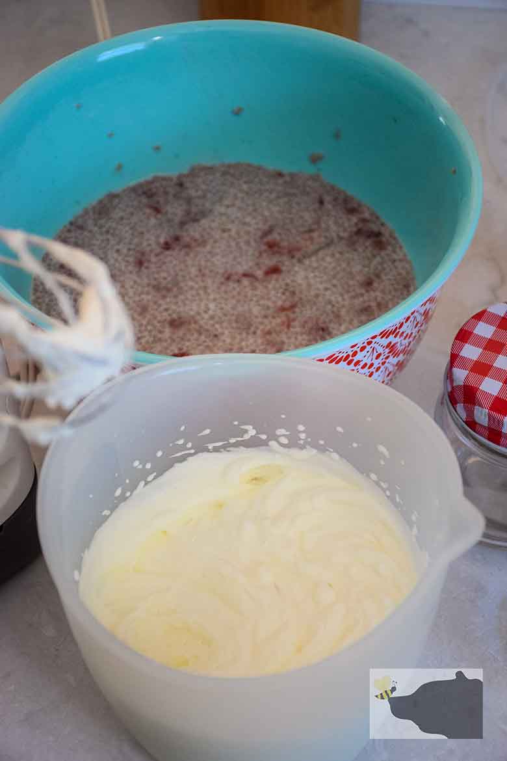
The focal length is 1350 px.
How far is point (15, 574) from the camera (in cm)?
61.8
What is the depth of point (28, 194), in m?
0.723
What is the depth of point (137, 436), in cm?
55.9
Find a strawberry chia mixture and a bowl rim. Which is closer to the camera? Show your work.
Strawberry chia mixture: pixel (242, 258), depth ≈ 74.0 cm
Bowl rim: pixel (295, 674), depth ≈ 45.8 cm
Compare the depths: 45.8 < 74.0
Answer: bowl rim
